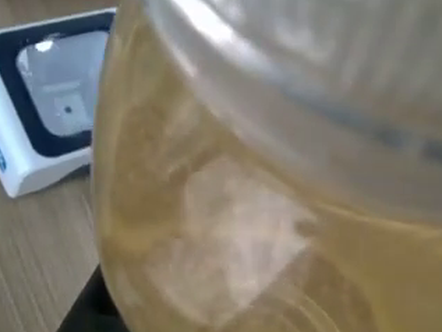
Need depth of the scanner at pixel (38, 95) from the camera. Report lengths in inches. Approximately 11.7 inches.
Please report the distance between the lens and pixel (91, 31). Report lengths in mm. Approximately 321 millimetres.
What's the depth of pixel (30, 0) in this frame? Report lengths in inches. Approximately 14.9 inches.
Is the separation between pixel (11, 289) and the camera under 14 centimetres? Nope.
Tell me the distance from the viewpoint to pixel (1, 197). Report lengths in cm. Approximately 32.2 centimetres.
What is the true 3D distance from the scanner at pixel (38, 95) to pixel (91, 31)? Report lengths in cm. Approximately 5.9 centimetres.
